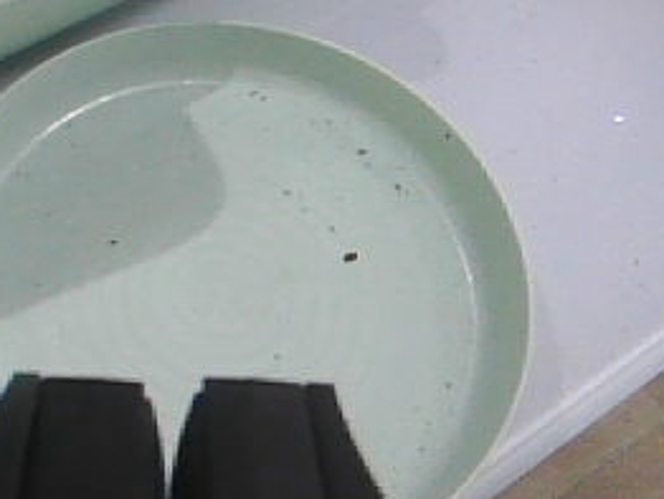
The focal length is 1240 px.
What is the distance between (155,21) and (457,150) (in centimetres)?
11.5

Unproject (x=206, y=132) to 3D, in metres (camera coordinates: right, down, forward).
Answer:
(-0.041, -0.039, 0.410)

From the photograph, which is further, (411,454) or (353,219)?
(353,219)

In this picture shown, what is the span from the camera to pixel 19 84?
0.39 meters

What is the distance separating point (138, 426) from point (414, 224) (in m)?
0.30

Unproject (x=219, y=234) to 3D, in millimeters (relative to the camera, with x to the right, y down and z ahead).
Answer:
(-36, -5, 394)

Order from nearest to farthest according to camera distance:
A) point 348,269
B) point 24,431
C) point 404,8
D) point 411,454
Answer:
point 24,431 → point 411,454 → point 348,269 → point 404,8

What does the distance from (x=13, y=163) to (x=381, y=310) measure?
125 mm

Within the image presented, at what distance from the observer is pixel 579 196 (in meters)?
0.43

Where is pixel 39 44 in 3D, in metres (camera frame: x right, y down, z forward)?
(-0.100, -0.070, 0.415)

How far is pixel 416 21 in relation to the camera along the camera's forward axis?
0.46m

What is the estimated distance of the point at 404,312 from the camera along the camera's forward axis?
15.46 inches

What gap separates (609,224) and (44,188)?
0.19 meters

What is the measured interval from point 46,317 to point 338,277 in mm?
92

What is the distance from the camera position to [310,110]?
0.42 metres

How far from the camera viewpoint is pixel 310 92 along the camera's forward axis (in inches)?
16.64

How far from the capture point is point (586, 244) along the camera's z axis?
16.60 inches

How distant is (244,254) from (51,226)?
0.06 metres

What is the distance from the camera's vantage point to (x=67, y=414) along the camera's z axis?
4.22 inches

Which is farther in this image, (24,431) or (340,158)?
(340,158)

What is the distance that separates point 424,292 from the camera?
397 mm

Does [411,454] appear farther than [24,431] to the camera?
Yes

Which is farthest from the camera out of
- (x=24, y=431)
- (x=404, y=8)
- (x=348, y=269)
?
(x=404, y=8)
